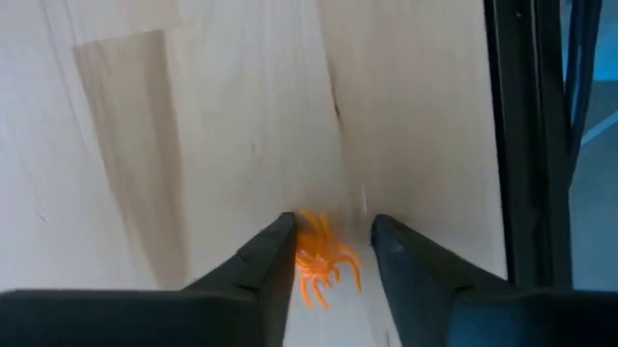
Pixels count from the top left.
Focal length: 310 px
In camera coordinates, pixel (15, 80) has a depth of 9.9 cm.
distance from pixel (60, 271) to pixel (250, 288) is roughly 9.4 cm
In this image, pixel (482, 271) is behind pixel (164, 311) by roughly 3.2 cm.
